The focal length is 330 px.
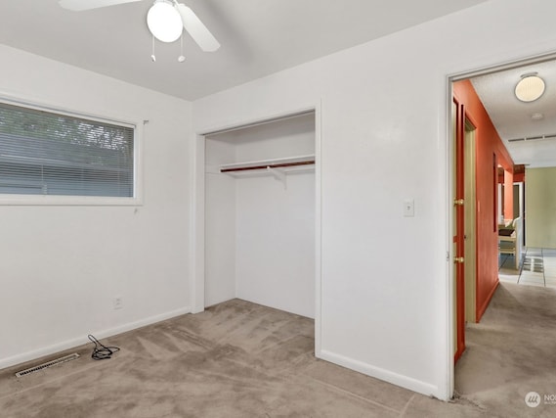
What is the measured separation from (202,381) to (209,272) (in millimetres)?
1832

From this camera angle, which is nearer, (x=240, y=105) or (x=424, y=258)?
(x=424, y=258)

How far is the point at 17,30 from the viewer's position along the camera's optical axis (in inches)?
93.5

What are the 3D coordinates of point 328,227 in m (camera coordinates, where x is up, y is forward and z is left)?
(-0.15, 2.62, -0.41)

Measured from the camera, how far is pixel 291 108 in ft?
9.40

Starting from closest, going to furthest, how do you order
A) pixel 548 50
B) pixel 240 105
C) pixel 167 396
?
1. pixel 548 50
2. pixel 167 396
3. pixel 240 105

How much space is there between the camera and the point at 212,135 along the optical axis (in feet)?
13.3

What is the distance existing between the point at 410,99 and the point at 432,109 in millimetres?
168

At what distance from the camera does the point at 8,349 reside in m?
2.62

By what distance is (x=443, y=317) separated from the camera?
80.7 inches

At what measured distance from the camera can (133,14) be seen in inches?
84.1

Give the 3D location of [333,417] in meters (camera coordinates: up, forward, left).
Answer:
(-1.22, 1.90, -0.33)

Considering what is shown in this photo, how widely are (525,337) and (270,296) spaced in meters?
2.66

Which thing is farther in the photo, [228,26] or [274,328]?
[274,328]

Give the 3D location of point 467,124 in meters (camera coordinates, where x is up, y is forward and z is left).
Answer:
(0.82, 3.10, -1.84)

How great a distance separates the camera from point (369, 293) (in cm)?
240

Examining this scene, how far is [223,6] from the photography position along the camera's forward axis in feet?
6.60

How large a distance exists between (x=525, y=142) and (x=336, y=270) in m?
5.48

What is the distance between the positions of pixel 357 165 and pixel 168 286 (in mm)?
2492

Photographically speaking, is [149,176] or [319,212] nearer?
[319,212]

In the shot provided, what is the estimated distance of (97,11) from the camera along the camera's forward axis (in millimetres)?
2112

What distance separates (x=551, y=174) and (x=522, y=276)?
5.51 m

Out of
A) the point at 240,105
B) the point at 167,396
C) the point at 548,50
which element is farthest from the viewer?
the point at 240,105
